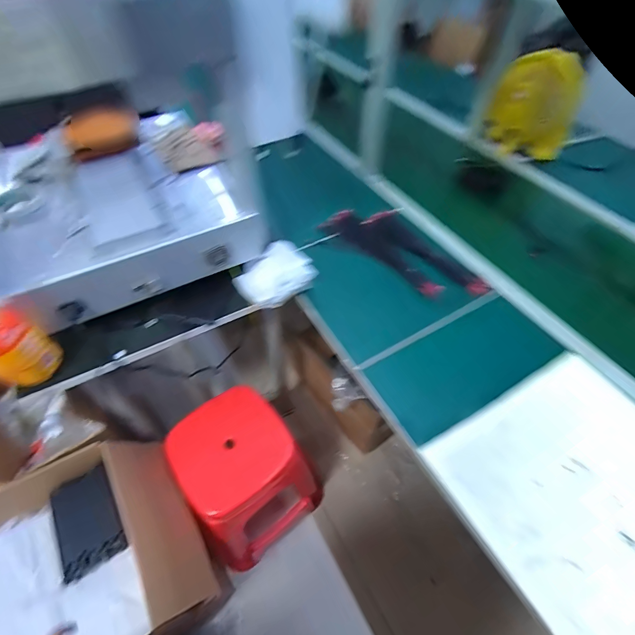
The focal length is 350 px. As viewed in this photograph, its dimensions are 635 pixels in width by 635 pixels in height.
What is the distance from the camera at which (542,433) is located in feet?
1.983

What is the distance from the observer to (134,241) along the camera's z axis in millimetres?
642

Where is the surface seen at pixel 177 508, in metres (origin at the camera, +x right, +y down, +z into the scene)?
(-0.350, 0.478, 0.880)

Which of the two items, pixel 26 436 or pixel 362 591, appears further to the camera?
pixel 362 591

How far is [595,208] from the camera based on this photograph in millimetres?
873

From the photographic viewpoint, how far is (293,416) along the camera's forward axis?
1452 millimetres

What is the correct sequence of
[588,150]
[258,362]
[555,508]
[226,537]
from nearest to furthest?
[555,508]
[226,537]
[588,150]
[258,362]

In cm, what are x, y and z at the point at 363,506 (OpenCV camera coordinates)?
(16.5, 68.2, 127.3)

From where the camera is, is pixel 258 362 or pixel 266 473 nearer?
pixel 266 473

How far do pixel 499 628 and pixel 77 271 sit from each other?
1.358 m

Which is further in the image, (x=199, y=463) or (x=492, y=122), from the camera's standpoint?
(x=492, y=122)

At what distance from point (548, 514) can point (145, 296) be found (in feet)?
2.630

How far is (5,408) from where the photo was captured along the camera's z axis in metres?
0.938

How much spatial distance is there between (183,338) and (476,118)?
1.159 meters

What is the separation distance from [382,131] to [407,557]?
134.2 centimetres

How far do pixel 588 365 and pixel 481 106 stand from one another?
0.897m

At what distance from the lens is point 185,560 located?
85.4cm

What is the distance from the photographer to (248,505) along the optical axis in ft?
2.747

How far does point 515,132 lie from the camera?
3.623ft

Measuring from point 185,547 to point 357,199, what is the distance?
118.5 cm

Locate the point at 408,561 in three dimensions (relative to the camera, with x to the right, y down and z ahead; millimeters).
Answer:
(291, 784, 1133)

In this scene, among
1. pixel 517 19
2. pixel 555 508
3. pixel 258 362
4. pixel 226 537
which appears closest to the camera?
pixel 555 508

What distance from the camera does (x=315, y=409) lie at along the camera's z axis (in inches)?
56.57
